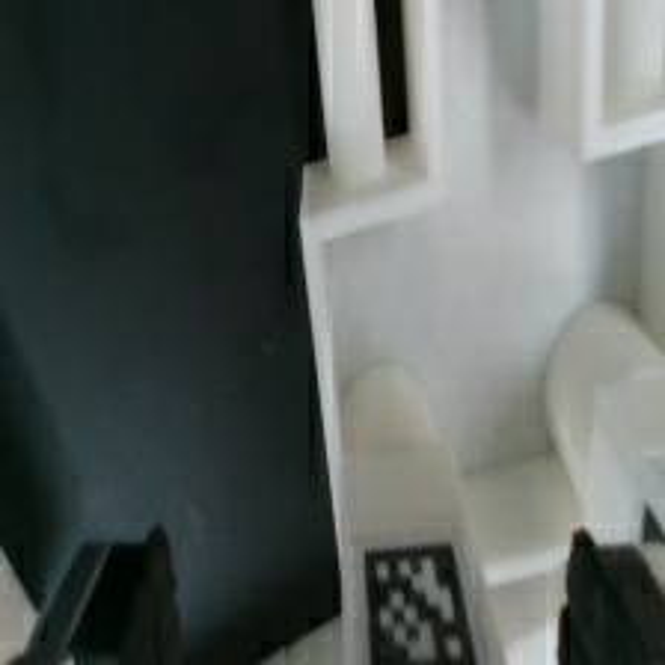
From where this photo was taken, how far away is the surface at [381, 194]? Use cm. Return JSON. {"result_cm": 11.0}
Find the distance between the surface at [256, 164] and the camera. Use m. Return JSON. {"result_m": 0.136}
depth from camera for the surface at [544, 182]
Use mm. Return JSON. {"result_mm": 138}
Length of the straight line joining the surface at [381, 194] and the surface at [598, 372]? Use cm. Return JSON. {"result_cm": 7.5}
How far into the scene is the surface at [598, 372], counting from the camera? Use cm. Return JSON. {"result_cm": 13.7}
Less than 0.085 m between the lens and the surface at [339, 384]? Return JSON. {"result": false}
